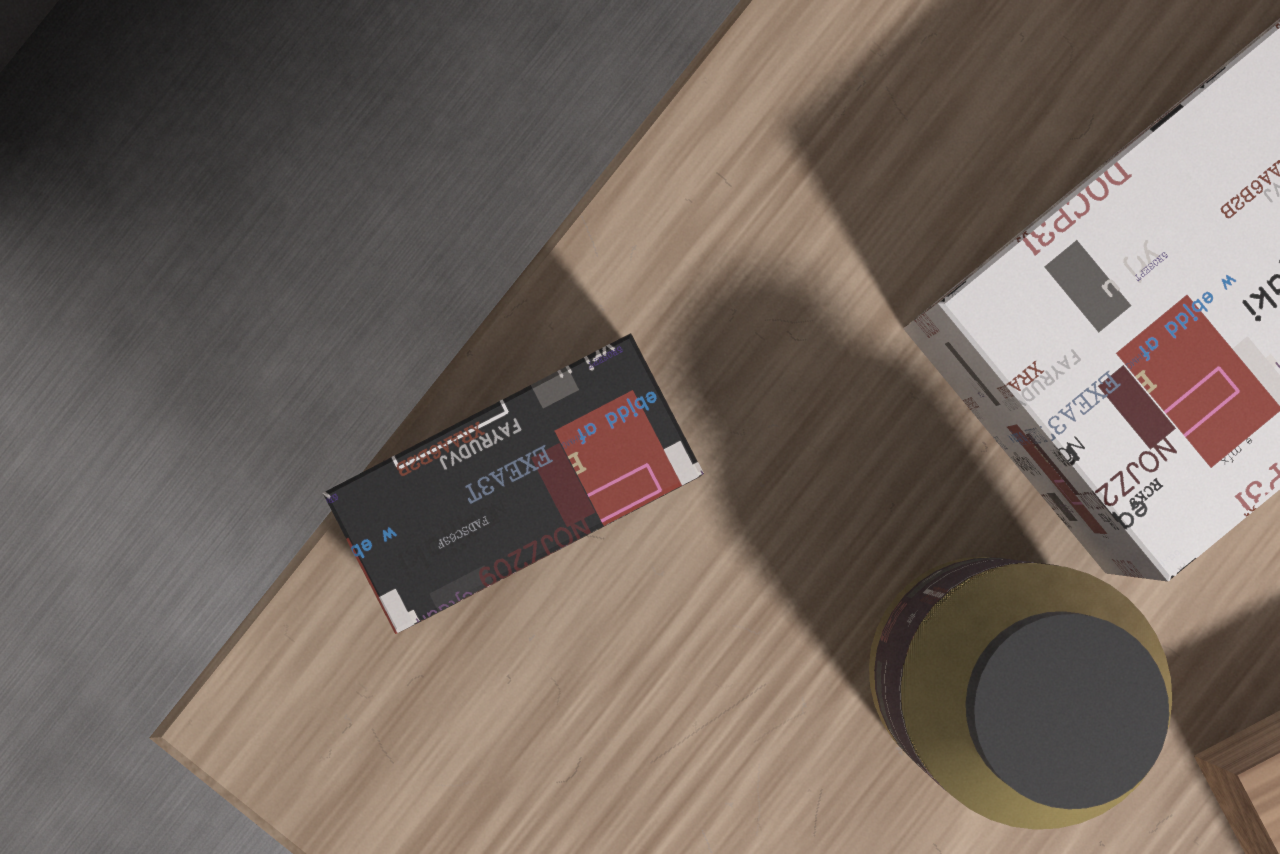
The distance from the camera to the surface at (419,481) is 53.3 cm.
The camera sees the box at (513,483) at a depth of 53.2 cm.
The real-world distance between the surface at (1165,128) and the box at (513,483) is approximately 12.9 cm.
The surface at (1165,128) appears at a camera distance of 52.0 cm.
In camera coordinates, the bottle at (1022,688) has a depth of 46.6 cm.
